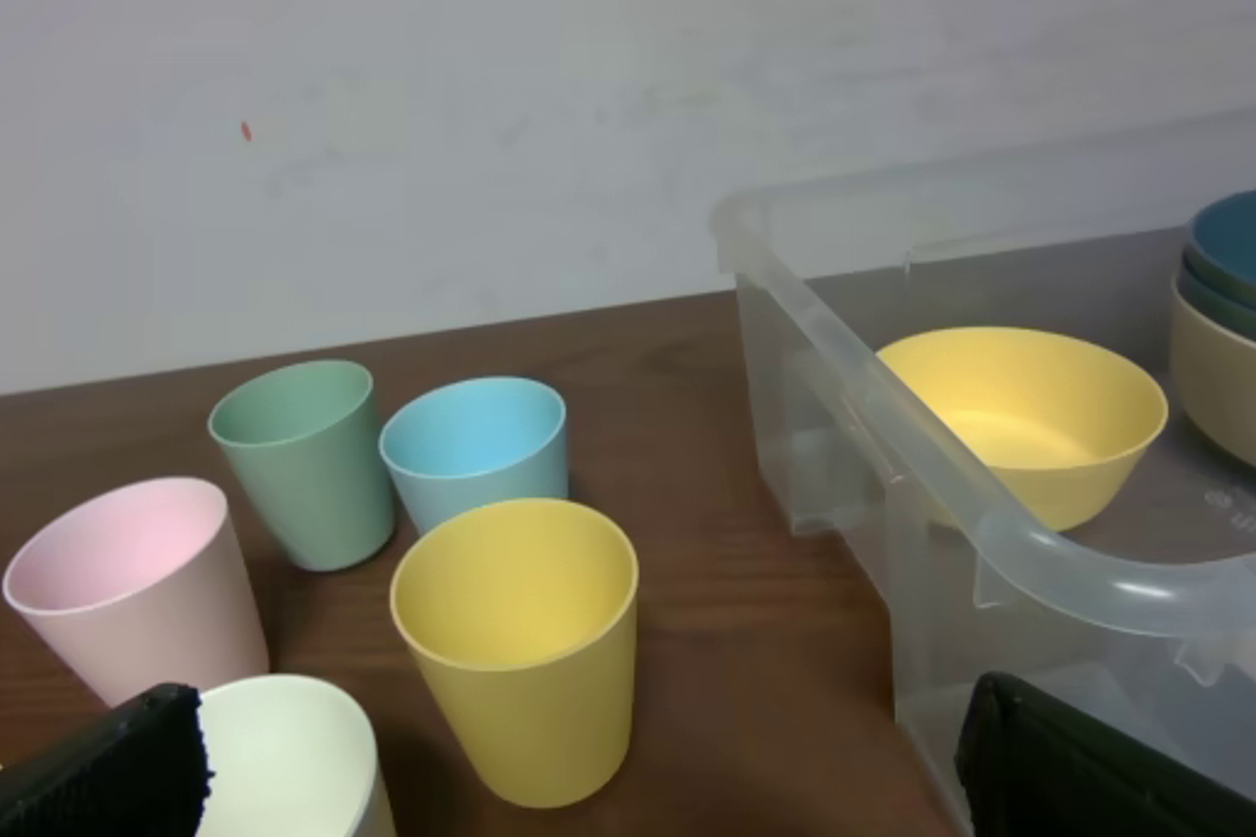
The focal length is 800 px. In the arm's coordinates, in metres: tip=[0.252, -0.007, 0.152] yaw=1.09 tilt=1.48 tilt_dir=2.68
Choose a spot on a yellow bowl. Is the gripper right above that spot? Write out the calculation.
Yellow bowl: at (1040, 398)
Spot straight below the gripper: below the picture
Error right in the picture ≈ 0.206 m
Error up in the picture ≈ 0.260 m
Picture right, in the arm's axes = (cos(yaw), sin(yaw)) = (cos(1.09), sin(1.09)) = (0.462, 0.887)
Picture up, in the arm's axes = (-sin(yaw), cos(yaw)) = (-0.887, 0.462)
Move = error right · picture right + error up · picture up = 0.206 · (0.462, 0.887) + 0.260 · (-0.887, 0.462) = (-0.135, 0.303) m
Target = tip + move = (0.252, -0.007) + (-0.135, 0.303) = (0.117, 0.296) m
Distance to move = √((-0.135)² + 0.303²) = 0.332 m
Lined up (within 0.02 m)? 0.332 ≥ 0.02, so no
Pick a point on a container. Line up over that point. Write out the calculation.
Container: at (1159, 611)
Spot straight below the gripper: below the picture
Error right in the picture ≈ 0.104 m
Error up in the picture ≈ 0.042 m
Picture right, in the arm's axes = (cos(yaw), sin(yaw)) = (cos(1.09), sin(1.09)) = (0.462, 0.887)
Picture up, in the arm's axes = (-sin(yaw), cos(yaw)) = (-0.887, 0.462)
Move = error right · picture right + error up · picture up = 0.104 · (0.462, 0.887) + 0.042 · (-0.887, 0.462) = (0.011, 0.112) m
Target = tip + move = (0.252, -0.007) + (0.011, 0.112) = (0.263, 0.105) m
Distance to move = √(0.011² + 0.112²) = 0.113 m
Lined up to begin with (within 0.02 m)? 0.113 ≥ 0.02, so no
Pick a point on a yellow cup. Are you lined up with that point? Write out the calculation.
Yellow cup: at (515, 584)
Spot straight below the gripper: below the picture
Error right in the picture ≈ -0.032 m
Error up in the picture ≈ 0.152 m
Picture right, in the arm's axes = (cos(yaw), sin(yaw)) = (cos(1.09), sin(1.09)) = (0.462, 0.887)
Picture up, in the arm's axes = (-sin(yaw), cos(yaw)) = (-0.887, 0.462)
Move = error right · picture right + error up · picture up = -0.032 · (0.462, 0.887) + 0.152 · (-0.887, 0.462) = (-0.150, 0.042) m
Target = tip + move = (0.252, -0.007) + (-0.150, 0.042) = (0.102, 0.035) m
Distance to move = √((-0.150)² + 0.042²) = 0.156 m
Lined up (within 0.02 m)? 0.156 ≥ 0.02, so no
